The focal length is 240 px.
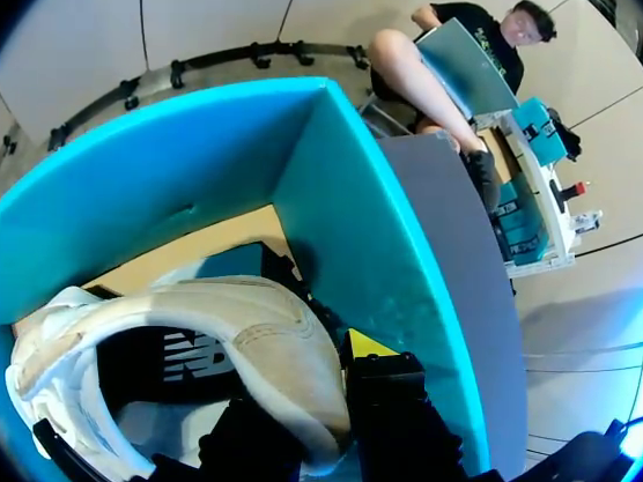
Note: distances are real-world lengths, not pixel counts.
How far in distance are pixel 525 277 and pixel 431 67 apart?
150.5cm

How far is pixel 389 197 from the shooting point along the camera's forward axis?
3.26 inches

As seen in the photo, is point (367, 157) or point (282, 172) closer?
point (367, 157)

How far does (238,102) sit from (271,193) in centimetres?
10.9

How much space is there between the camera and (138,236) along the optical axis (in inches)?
5.15

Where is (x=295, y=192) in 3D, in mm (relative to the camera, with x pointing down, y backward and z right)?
(-30, -150, -16)

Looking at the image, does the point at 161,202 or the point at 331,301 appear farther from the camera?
the point at 331,301

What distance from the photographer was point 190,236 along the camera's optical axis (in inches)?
7.00

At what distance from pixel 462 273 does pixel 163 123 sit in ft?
1.100

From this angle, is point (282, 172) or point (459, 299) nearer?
point (282, 172)

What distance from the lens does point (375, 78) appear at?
2.270 feet

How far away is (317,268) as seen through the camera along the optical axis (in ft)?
0.535

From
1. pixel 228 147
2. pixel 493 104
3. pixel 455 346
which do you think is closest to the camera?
pixel 455 346

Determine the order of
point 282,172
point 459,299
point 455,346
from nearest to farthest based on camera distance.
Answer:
point 455,346
point 282,172
point 459,299

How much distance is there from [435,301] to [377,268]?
0.101 feet

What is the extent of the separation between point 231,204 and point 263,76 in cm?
142.8

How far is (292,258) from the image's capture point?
20.2 cm

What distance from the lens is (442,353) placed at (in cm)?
8.2

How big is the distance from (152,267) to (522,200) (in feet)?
4.449

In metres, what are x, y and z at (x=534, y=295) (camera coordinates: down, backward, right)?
(0.381, -1.180, 1.480)

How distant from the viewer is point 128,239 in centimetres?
12.6

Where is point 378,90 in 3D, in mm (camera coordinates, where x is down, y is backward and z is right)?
(-545, -744, 201)

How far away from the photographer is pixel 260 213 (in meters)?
0.202
